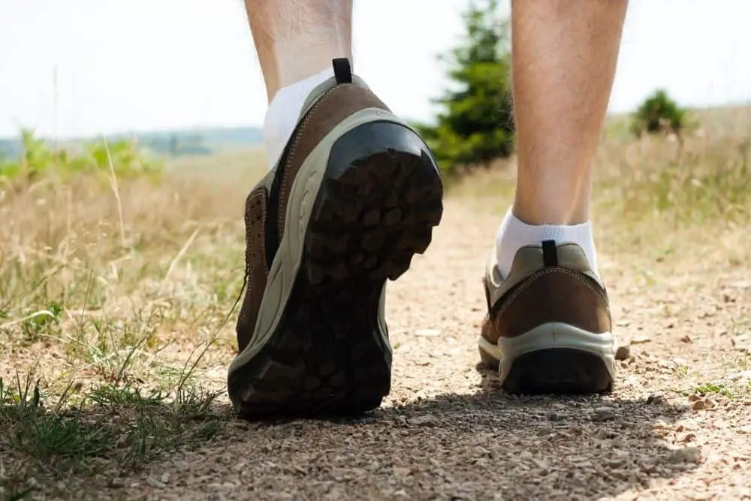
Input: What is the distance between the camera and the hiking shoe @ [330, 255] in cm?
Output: 85.5 centimetres
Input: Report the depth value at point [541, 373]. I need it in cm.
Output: 103.8 centimetres
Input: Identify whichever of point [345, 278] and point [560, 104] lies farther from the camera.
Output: point [560, 104]
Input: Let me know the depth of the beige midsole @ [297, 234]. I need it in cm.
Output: 87.0 centimetres
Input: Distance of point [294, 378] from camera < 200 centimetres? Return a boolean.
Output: true
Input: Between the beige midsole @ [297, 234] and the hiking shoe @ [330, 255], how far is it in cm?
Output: 3.0 centimetres
